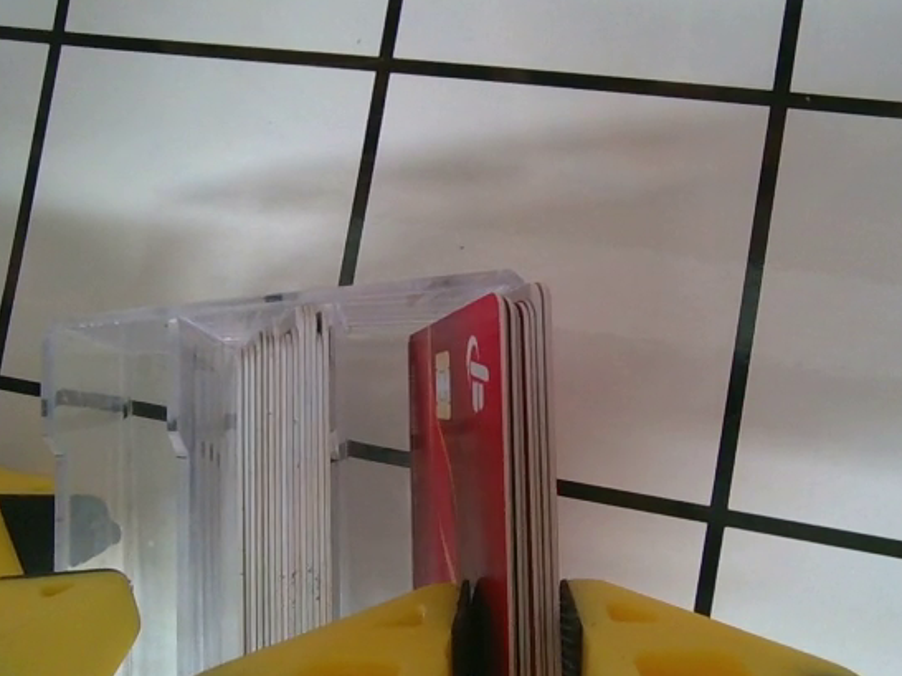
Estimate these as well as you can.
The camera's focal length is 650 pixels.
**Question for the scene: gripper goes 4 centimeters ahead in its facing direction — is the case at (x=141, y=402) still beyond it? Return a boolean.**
true

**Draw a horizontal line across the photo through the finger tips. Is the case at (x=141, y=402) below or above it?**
above

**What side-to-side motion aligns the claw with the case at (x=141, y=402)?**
left: 10.0 centimeters

